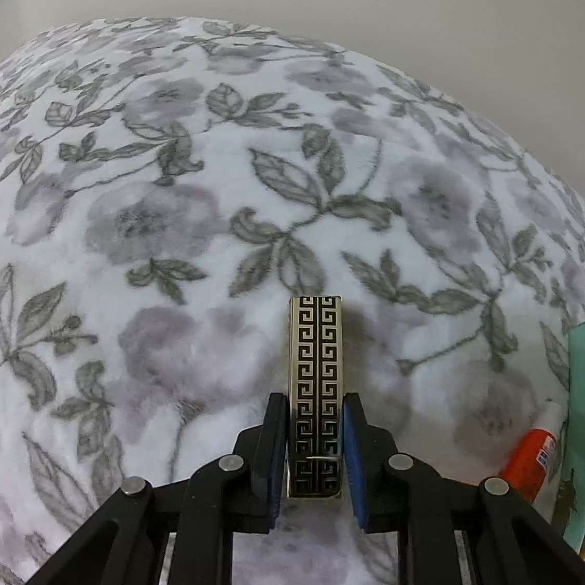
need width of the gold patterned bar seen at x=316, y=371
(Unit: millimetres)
about 20 mm
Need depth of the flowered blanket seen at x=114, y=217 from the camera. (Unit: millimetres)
about 136 mm
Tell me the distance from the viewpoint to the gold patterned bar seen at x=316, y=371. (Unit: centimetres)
about 11.9 cm
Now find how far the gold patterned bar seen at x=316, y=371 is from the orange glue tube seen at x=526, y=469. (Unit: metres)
about 0.119 m
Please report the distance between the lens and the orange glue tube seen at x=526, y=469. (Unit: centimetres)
about 12.0 cm
